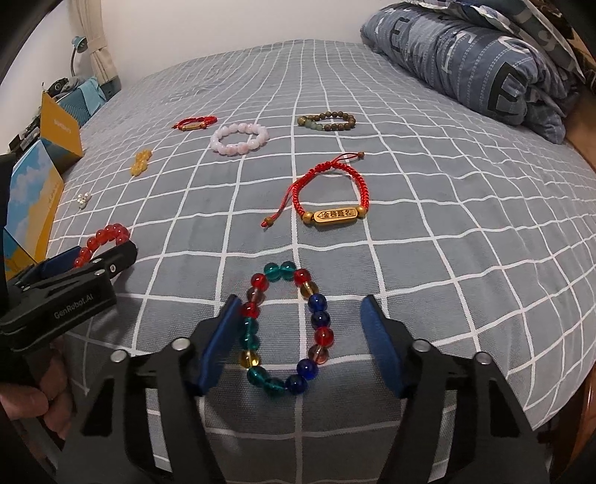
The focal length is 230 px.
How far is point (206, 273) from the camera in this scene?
0.133m

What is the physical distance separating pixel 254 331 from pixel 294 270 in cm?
4.2

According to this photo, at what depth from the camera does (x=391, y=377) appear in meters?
0.068

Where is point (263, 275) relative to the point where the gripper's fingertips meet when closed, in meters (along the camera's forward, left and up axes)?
(0.000, 0.024, 0.017)

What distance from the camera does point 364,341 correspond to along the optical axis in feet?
0.339

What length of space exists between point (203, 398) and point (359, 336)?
0.086 metres

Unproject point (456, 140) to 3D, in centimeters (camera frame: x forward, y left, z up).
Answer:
(22.5, -19.6, 13.0)

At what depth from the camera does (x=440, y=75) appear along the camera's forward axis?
0.409 meters

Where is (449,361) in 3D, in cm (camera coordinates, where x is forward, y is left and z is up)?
(6.4, -5.4, -4.4)

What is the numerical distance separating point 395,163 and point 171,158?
0.815 ft

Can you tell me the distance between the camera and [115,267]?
0.116 m

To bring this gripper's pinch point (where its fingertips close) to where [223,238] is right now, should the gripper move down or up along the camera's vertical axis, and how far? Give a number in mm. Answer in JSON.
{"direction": "up", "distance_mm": 39}

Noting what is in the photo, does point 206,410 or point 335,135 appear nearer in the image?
point 206,410

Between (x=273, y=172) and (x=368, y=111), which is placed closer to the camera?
(x=273, y=172)

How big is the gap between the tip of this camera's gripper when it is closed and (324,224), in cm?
5.3

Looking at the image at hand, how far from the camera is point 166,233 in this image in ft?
0.511

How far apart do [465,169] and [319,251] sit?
0.187 meters

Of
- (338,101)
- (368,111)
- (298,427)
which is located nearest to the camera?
(298,427)

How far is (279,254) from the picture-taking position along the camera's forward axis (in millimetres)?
141

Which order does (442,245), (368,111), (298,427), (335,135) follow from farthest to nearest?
(368,111) → (335,135) → (442,245) → (298,427)

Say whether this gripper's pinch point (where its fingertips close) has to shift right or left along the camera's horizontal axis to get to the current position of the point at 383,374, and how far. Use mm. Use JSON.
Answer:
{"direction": "right", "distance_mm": 30}

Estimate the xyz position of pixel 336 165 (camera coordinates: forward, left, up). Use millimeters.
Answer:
(184, -27, 65)

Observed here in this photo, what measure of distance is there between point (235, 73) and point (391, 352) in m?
0.876

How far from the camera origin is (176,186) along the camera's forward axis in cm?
19.2

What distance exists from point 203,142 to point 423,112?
0.325 metres

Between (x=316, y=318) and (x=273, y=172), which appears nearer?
(x=316, y=318)

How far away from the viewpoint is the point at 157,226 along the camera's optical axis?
0.161 m
